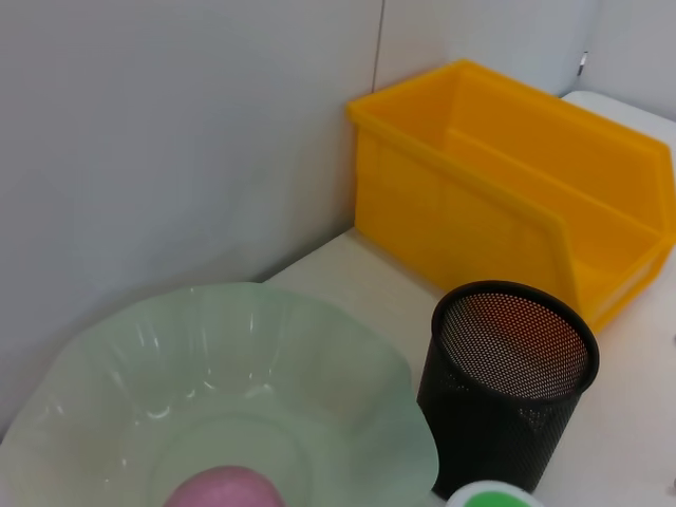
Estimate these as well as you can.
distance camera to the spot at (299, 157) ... 18.3 in.
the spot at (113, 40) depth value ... 12.3 in.
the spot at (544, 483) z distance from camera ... 14.9 in.
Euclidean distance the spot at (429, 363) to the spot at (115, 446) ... 7.2 in.
